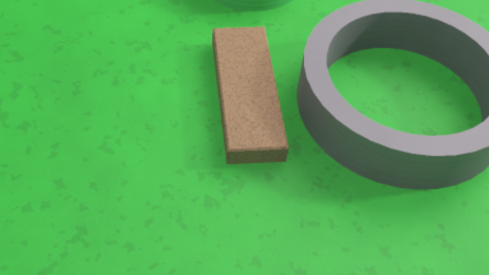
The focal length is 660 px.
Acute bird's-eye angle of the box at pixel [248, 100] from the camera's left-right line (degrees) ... 83
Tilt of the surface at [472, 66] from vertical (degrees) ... 0
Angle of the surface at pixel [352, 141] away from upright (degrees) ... 0
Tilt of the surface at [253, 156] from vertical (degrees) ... 0
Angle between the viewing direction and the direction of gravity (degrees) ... 39
